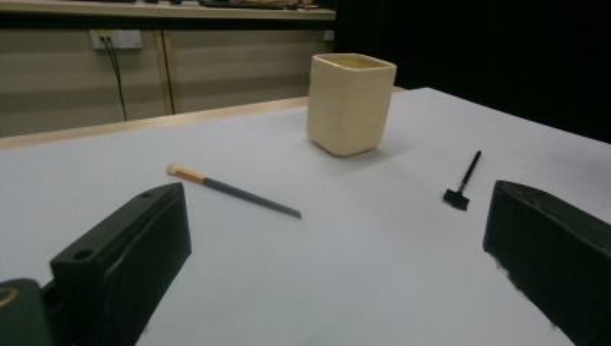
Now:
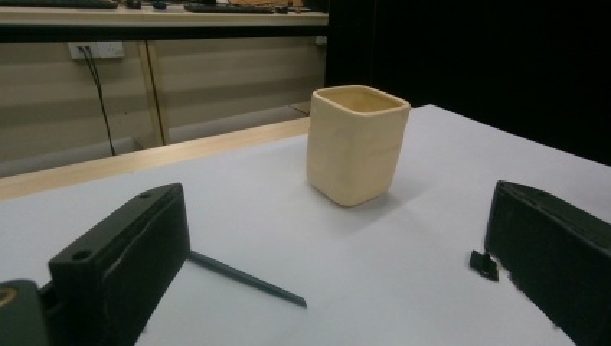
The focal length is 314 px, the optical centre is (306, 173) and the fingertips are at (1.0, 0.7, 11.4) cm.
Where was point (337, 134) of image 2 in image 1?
[333, 89]
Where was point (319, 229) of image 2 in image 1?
[315, 171]
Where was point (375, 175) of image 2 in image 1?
[366, 127]
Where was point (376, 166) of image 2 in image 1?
[367, 118]
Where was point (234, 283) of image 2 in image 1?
[240, 200]
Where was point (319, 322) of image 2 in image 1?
[311, 230]
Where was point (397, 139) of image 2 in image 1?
[385, 94]
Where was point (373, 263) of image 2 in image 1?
[360, 194]
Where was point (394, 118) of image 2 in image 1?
[382, 76]
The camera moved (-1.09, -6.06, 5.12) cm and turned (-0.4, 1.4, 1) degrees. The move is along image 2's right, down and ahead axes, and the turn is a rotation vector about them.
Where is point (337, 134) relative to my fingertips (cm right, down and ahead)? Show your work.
Same point in image 1: (333, 89)
Lens distortion: small
With the camera's turn undone = (333, 89) rotated by (0.4, -1.4, -1) degrees = (324, 86)
Disparity in y = 86 - 134 = -48 px
Pixels from centre = 86 - 173 = -87 px
Depth = (focal length * move down - pixels from centre * move ahead) / disparity = (314 * (-6.06) - (-87) * 5.12) / (-48) = (-1902.84 - (-445.44)) / (-48) = -1457.4 / (-48) = 30.4 cm
Right of the camera = (x - centre x) * depth / focal length = (337 - 306) * 30.4 / 314 = 3.0 cm
Down from the camera = (y - centre y) * depth / focal length = (134 - 173) * 30.4 / 314 = -3.8 cm
Offset = (right, down, depth) - fingertips = (3.0, -3.8, 30.4) - (1.0, 0.7, 11.4) = (2.0, -4.5, 19.0) cm
Between the fingers? no
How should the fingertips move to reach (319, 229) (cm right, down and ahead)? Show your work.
Same point in image 1: (315, 171)
Lens distortion: small
With the camera's turn undone = (315, 171) rotated by (0.4, -1.4, -1) degrees = (307, 169)
Disparity in y = 169 - 229 = -60 px
Pixels from centre = 169 - 173 = -4 px
Depth = (focal length * move down - pixels from centre * move ahead) / disparity = (314 * (-6.06) - (-4) * 5.12) / (-60) = (-1902.84 - (-20.48)) / (-60) = -1882.36 / (-60) = 31.4 cm
Right of the camera = (x - centre x) * depth / focal length = (319 - 306) * 31.4 / 314 = 1.3 cm
Down from the camera = (y - centre y) * depth / focal length = (229 - 173) * 31.4 / 314 = 5.6 cm
Offset = (right, down, depth) - fingertips = (1.3, 5.6, 31.4) - (1.0, 0.7, 11.4) = (0.3, 4.9, 20.0) cm
Between the fingers? no
